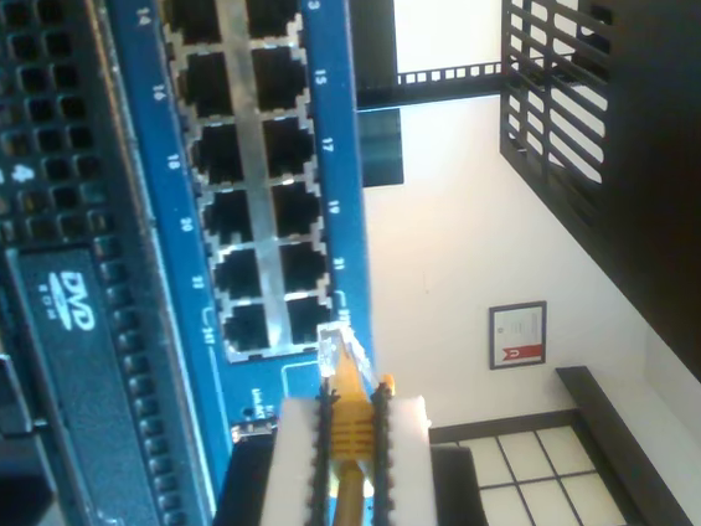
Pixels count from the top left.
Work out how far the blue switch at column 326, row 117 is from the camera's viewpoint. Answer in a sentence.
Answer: In this image, the depth of the blue switch at column 326, row 117 is roughly 15.2 cm.
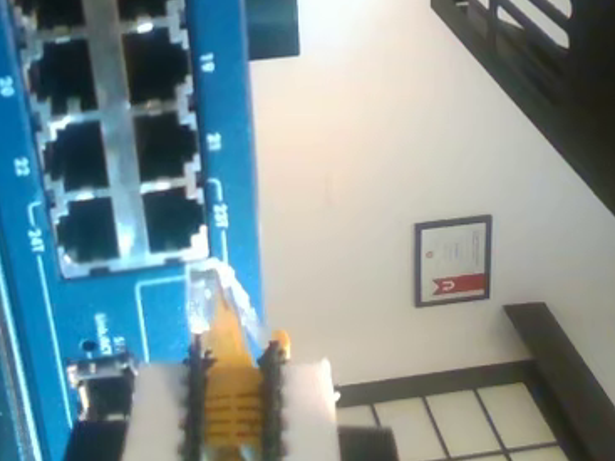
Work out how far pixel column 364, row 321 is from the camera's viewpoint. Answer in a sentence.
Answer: In this image, the depth of pixel column 364, row 321 is roughly 413.6 cm.
